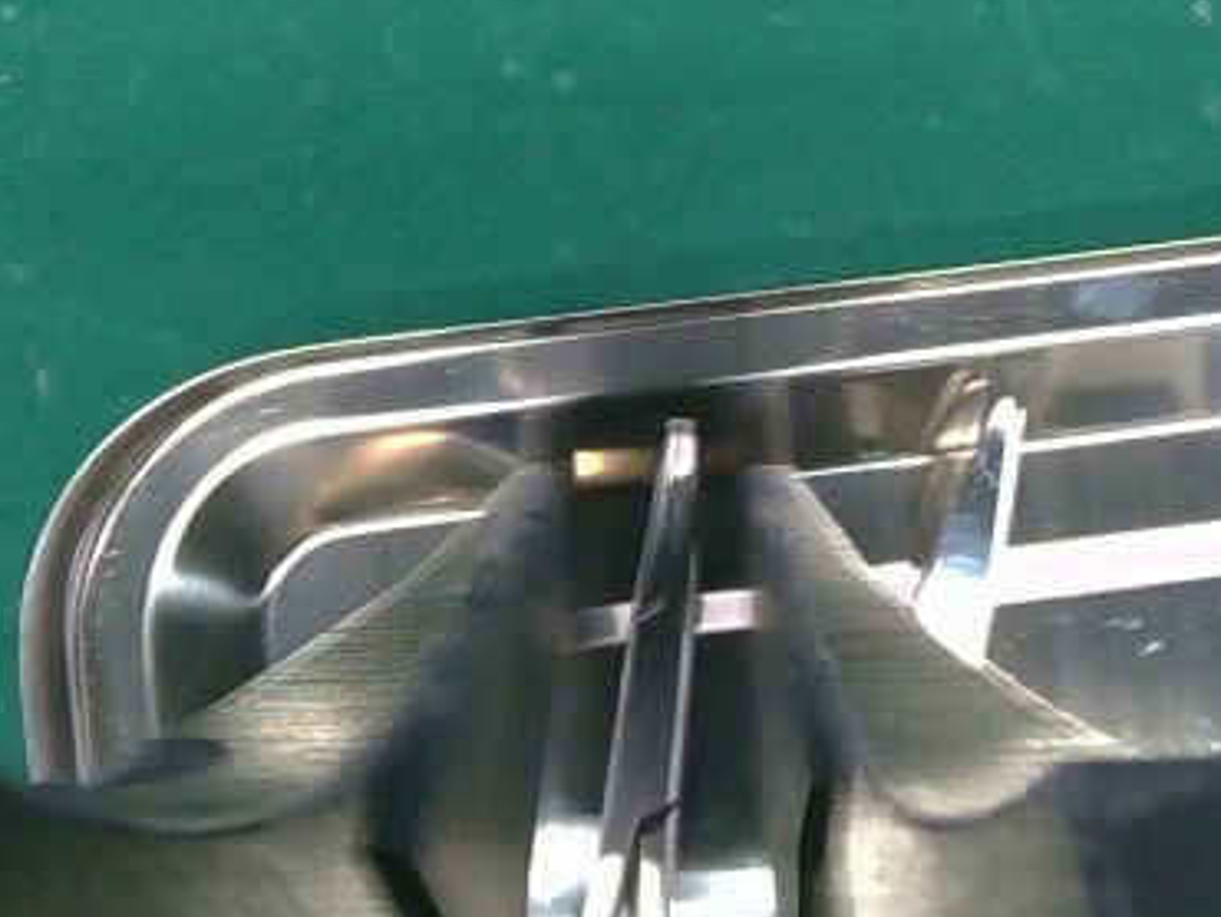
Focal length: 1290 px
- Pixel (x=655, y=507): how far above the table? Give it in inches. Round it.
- 0 inches.
